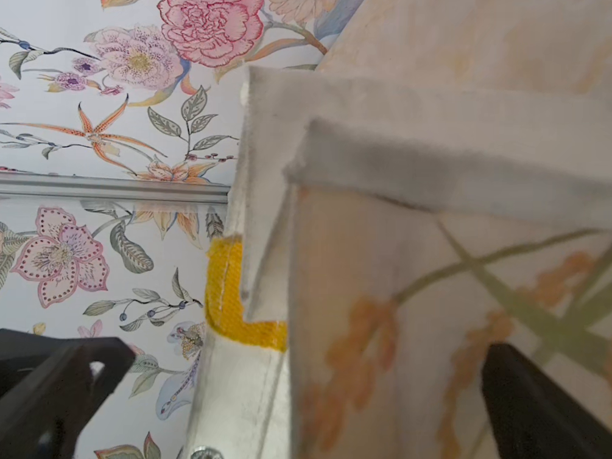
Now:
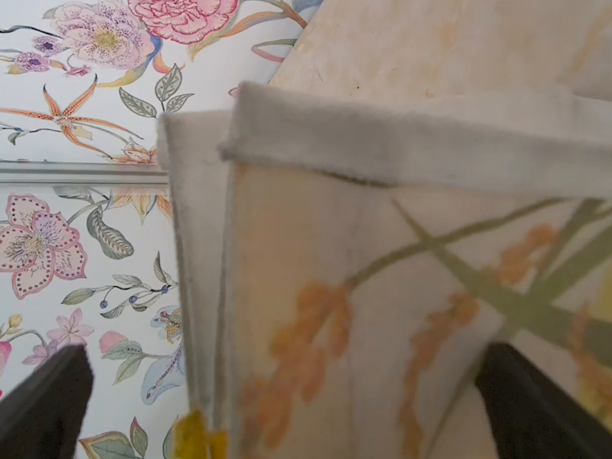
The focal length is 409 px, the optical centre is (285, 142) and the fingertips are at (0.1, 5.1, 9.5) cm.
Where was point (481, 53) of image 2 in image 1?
[492, 79]
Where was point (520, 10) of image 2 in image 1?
[528, 40]
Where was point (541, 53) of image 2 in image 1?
[547, 81]
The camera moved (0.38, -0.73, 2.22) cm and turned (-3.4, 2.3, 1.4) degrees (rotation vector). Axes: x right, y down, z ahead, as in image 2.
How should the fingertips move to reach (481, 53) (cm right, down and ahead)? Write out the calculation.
Match in image 1: (492, 79)
Lens distortion: small
With the camera's turn undone = (492, 79) rotated by (3.4, -2.3, -1.4) degrees = (472, 51)
Parallax in x = 472 − 481 = -9 px, too small to triangulate
Estimated depth ≈ 29.0 cm
Right of the camera ≈ 13.9 cm
Down from the camera ≈ -5.9 cm
From the fingertips = (right, down, depth) − fingertips = (13.9, -5.9, 29.0) − (0.1, 5.1, 9.5) = (13.8, -11.0, 19.5) cm
Between the fingers? no
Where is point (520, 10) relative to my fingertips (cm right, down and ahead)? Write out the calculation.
Match in image 1: (528, 40)
Lens distortion: small
With the camera's turn undone = (528, 40) rotated by (3.4, -2.3, -1.4) degrees = (507, 11)
Parallax in x = 507 − 520 = -13 px
Pixels from centre = 507 − 285 = 222 px
Depth = (focal length × move right − pixels from centre × move ahead) / parallax = (409 × 0.38 − 222 × 2.22) / (-13) = (155.42 − 492.84) / (-13) = -337.42 / (-13) = 26.0 cm
Right of the camera ≈ 15.0 cm
Down from the camera ≈ -7.9 cm
From the fingertips = (right, down, depth) − fingertips = (15.0, -7.9, 26.0) − (0.1, 5.1, 9.5) = (14.9, -13.0, 16.5) cm
Between the fingers? no
